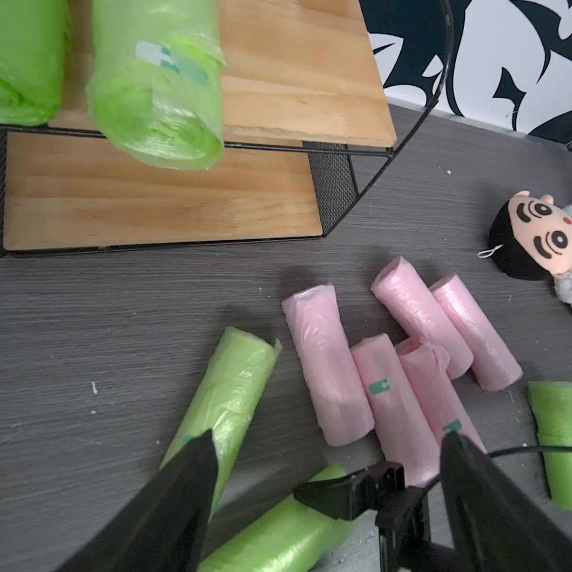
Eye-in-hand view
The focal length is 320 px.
Is the outermost green roll at (153, 92) leftwards compared to the claw? True or false? Answer: True
Is the labelled pink roll at (309, 308) leftwards compared to the claw? True or false? Answer: True
From the tips of the fingers, how far forward along the approach axis is the labelled pink roll at (309, 308)? Roughly is fine. Reply in plain English. Answer: 20 cm or so.
Question for the scene: gripper goes 5 cm ahead in its facing direction — is the outermost green roll at (153, 92) still beyond it? True or false? Answer: True
